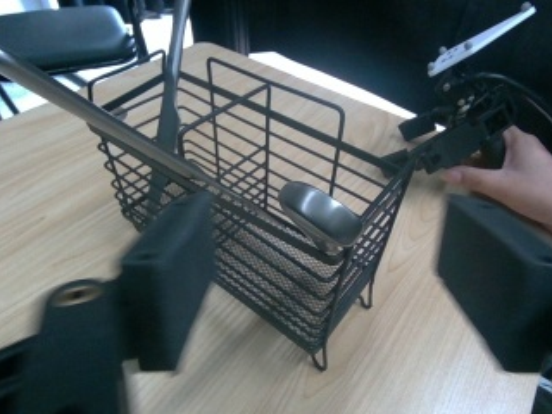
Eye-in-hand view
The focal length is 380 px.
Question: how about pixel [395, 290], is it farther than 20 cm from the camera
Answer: yes

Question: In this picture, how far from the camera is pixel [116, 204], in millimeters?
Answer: Maybe 368 mm.

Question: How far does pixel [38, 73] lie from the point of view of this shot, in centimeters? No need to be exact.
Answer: That's 13 cm.

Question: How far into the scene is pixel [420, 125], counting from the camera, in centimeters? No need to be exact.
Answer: Around 43 cm.

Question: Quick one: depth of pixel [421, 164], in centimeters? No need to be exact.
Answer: It's roughly 35 cm from the lens.

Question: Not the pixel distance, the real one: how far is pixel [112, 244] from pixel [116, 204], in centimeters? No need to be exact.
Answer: Roughly 5 cm.

